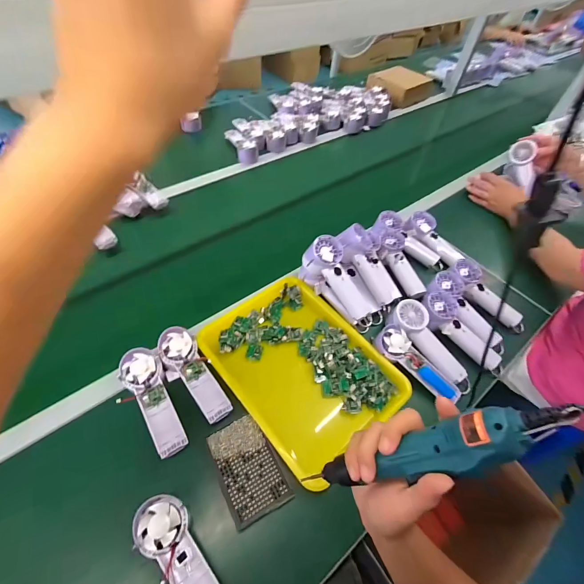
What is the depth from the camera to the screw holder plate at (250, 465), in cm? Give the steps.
Edge pixels: (224, 427), (267, 513)
Actual size across the line of sight ≈ 14.5 cm
Apparent size = √((267 - 224)² + (513 - 427)²) = 96 px
Focal length ≈ 310 px
Depth = focal length · actual size / apparent size = 310 · 14.5 / 96 = 46.8 cm
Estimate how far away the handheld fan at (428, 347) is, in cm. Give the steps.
Edge pixels: (393, 307), (469, 383)
Actual size across the line of sight ≈ 20.6 cm
Apparent size = √((469 - 393)² + (383 - 307)²) = 107 px
Depth = focal length · actual size / apparent size = 310 · 20.6 / 107 = 59.7 cm
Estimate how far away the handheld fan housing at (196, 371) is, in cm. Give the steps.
Edge pixels: (165, 329), (218, 422)
Actual size across the line of sight ≈ 17.9 cm
Apparent size = √((218 - 165)² + (422 - 329)²) = 107 px
Depth = focal length · actual size / apparent size = 310 · 17.9 / 107 = 51.9 cm
